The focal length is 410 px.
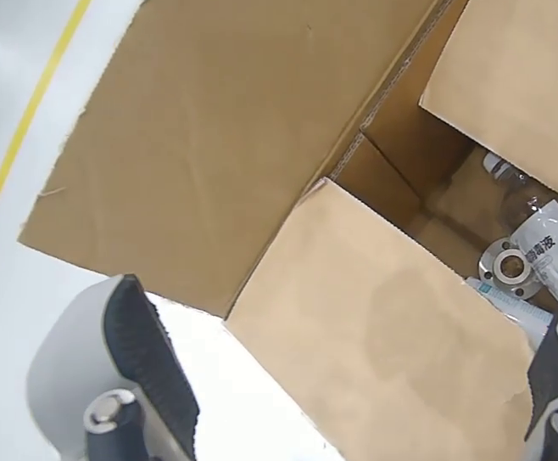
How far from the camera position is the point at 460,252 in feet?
1.158

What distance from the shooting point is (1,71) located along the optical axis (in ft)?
7.541

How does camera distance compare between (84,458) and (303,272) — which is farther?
(303,272)

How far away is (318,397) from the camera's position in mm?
226

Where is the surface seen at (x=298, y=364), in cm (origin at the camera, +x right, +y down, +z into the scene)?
(1.1, 8.0, 23.7)

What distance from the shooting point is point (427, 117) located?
297mm

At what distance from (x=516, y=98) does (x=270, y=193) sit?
0.158 metres

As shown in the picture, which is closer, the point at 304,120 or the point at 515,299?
the point at 304,120

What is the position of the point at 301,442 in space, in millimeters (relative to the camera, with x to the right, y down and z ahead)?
(20, 219, 398)

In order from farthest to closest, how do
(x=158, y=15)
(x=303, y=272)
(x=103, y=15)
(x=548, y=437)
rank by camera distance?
(x=103, y=15)
(x=303, y=272)
(x=158, y=15)
(x=548, y=437)

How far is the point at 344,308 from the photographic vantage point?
8.98 inches

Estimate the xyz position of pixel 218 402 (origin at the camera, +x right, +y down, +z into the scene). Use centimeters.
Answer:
(-7.2, 19.9, 46.7)

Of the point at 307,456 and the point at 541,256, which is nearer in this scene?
the point at 541,256

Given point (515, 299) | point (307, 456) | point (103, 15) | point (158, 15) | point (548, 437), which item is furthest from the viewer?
point (103, 15)

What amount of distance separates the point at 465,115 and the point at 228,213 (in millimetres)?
162

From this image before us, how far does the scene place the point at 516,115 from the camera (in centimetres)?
23.1

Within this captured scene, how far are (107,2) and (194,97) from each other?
200.5 cm

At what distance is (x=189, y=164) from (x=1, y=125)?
235.3cm

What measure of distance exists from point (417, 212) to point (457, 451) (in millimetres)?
241

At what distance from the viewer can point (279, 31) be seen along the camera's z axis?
23.2 cm

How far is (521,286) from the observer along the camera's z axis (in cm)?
31.0

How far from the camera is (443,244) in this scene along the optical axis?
0.363 metres

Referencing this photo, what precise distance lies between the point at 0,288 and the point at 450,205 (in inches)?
82.46
